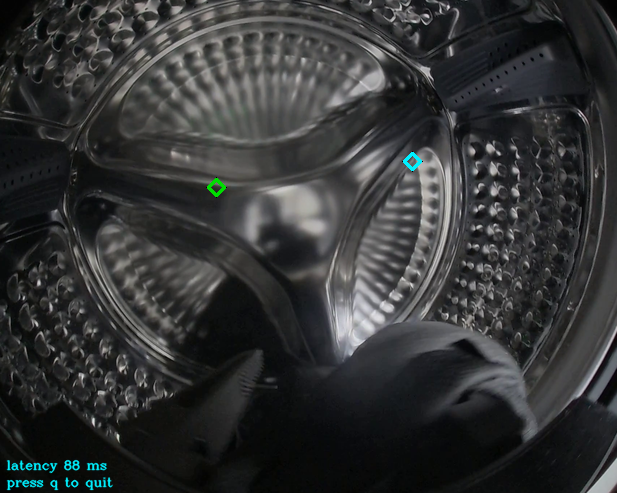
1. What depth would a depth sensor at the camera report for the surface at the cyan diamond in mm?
191
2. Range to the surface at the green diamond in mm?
145
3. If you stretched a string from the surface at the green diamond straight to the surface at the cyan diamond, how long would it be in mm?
208
